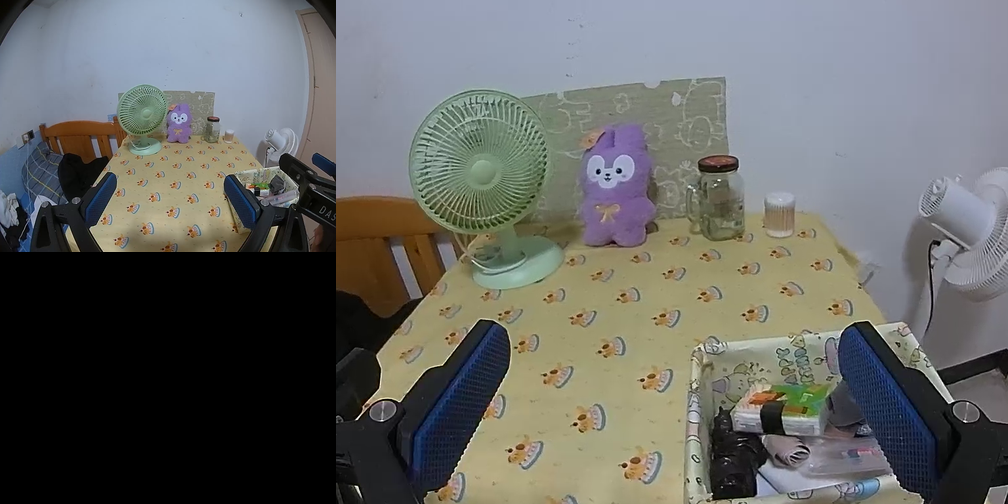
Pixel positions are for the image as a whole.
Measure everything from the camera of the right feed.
### 9 cm of clearance, enough for the purple plush rabbit at (615, 189)?
nope

### From the image, estimate how long the purple plush rabbit at (615, 189) really is. (in cm)
22.3

